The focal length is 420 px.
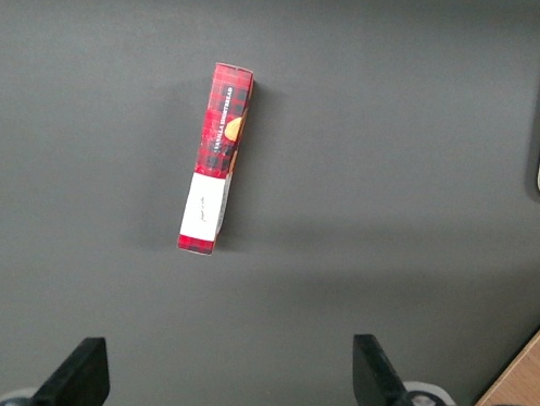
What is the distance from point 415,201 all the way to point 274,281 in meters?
0.218

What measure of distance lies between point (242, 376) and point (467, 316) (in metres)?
0.335

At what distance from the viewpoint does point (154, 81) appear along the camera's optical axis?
0.521 metres

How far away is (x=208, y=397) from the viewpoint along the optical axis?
0.618 m

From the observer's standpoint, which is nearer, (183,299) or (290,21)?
(290,21)

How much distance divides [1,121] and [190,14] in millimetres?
275

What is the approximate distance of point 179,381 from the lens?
1.999 feet

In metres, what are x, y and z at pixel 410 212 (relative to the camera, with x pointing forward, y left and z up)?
(0.571, -0.188, -0.013)

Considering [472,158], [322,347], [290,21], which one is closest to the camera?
[290,21]

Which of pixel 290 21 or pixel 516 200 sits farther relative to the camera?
pixel 516 200

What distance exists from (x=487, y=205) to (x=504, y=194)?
0.027 m

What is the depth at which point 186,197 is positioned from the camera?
0.556m

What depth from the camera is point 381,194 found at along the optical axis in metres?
0.564

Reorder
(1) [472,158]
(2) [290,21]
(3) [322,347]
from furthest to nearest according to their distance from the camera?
(3) [322,347] > (1) [472,158] > (2) [290,21]

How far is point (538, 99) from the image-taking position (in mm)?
554

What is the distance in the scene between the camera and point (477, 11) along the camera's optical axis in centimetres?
52.5

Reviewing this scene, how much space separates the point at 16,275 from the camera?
0.565 metres

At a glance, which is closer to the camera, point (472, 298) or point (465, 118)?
point (465, 118)

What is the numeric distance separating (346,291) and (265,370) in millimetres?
166

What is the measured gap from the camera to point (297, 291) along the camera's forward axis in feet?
1.923

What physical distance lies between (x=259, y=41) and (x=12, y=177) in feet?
1.192

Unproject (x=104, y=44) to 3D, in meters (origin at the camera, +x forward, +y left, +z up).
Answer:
(0.511, 0.203, 0.195)

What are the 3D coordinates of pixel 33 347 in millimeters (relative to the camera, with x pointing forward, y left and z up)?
(589, 339, -207)
